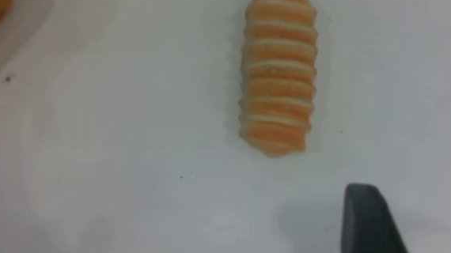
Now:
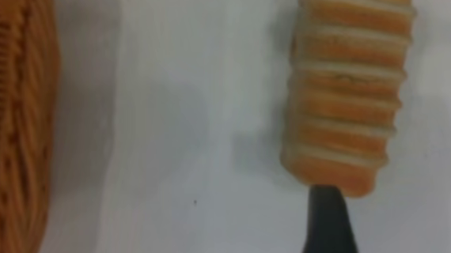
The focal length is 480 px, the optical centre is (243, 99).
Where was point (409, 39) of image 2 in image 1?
[315, 48]
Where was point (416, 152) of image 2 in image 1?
[336, 130]
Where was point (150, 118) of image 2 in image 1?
[147, 119]
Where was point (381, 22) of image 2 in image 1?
[294, 35]
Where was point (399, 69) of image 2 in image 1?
[310, 65]
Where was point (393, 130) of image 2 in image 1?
[312, 105]
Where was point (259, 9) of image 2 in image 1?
[219, 45]
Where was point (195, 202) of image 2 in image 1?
[180, 177]
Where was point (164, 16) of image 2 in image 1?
[156, 53]
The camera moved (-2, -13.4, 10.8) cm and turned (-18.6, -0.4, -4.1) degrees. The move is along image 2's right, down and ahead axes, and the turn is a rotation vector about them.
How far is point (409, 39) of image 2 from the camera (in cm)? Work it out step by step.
Match in image 1: (315, 48)
Lens distortion: small
Corrected for the turn = (315, 48) rotated by (18.6, 0.4, 4.1) degrees = (335, -115)
Parallax in y = -115 - 39 = -154 px
Pixels from centre = -115 - 99 = -214 px
Depth = (focal length * move down - pixels from centre * move ahead) / parallax = (480 * (-13.4) - (-214) * 10.8) / (-154) = (-6432 - (-2311.2)) / (-154) = -4120.8 / (-154) = 26.8 cm
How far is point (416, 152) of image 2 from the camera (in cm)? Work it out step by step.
Match in image 1: (336, 130)
Lens distortion: small
Corrected for the turn = (336, 130) rotated by (18.6, 0.4, 4.1) degrees = (346, -22)
Parallax in y = -22 - 152 = -174 px
Pixels from centre = -22 - 99 = -121 px
Depth = (focal length * move down - pixels from centre * move ahead) / parallax = (480 * (-13.4) - (-121) * 10.8) / (-174) = (-6432 - (-1306.8)) / (-174) = -5125.2 / (-174) = 29.5 cm
